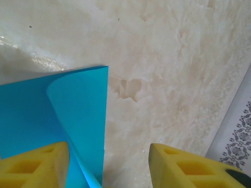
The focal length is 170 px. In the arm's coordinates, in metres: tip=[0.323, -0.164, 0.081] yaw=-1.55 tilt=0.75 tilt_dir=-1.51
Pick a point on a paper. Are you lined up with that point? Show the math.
Paper: at (80, 109)
Where the gripper would land if lowered straight down: (53, 106)
Error right in the picture ≈ 0.025 m
Error up in the picture ≈ -0.012 m
Picture right, in the arm's axes = (cos(yaw), sin(yaw)) = (cos(-1.55), sin(-1.55)) = (0.021, -1.000)
Picture up, in the arm's axes = (-sin(yaw), cos(yaw)) = (1.000, 0.021)
Move = error right × picture right + error up × picture up = 0.025 × (0.021, -1.000) + (-0.012) × (1.000, 0.021) = (-0.011, -0.025) m
Target = tip + move = (0.323, -0.164) + (-0.011, -0.025) = (0.312, -0.189) m
Distance to move = √((-0.011)² + (-0.025)²) = 0.027 m
Lined up (within 0.02 m)? 0.027 ≥ 0.02, so no
